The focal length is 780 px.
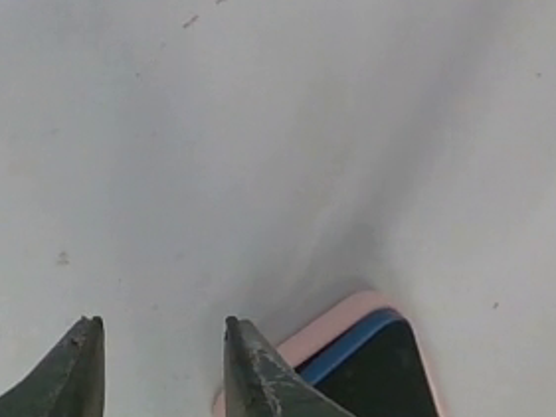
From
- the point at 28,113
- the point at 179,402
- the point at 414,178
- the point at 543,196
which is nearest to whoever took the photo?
the point at 28,113

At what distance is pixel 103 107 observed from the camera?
0.657ft

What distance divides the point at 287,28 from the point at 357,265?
0.085 m

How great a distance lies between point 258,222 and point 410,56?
7.1cm

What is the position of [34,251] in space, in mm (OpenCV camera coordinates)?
(-65, 11, 201)

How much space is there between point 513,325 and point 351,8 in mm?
154

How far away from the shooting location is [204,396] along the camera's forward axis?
248 millimetres

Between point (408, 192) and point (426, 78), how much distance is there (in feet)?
0.125

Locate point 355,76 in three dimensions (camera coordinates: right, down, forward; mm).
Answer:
(23, -40, 242)

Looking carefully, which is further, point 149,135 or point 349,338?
point 349,338

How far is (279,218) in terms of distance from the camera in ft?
0.796

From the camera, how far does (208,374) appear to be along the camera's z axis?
246mm

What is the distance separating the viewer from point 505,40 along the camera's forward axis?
0.272 metres

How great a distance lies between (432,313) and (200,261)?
103mm

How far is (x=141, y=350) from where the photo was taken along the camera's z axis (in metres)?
0.229

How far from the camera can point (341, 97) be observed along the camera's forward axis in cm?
24.2

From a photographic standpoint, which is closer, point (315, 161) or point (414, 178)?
point (315, 161)

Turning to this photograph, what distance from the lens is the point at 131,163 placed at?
0.209 metres

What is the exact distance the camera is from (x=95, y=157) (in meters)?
0.203

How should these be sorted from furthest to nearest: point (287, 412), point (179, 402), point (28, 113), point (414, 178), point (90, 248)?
1. point (414, 178)
2. point (179, 402)
3. point (90, 248)
4. point (28, 113)
5. point (287, 412)

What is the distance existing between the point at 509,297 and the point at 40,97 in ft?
0.669

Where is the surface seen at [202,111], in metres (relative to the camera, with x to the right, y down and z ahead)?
(-0.021, -0.027, 0.217)

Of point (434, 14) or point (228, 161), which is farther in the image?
point (434, 14)
